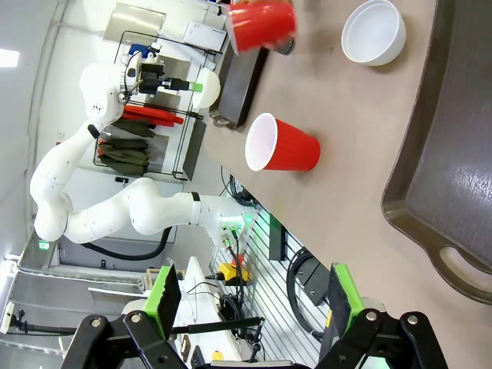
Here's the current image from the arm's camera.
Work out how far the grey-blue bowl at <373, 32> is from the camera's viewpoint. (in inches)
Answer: 14.6in
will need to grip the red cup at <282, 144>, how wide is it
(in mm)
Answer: 81mm
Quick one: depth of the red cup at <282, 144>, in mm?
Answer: 424mm
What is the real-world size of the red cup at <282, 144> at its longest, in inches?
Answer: 5.1in
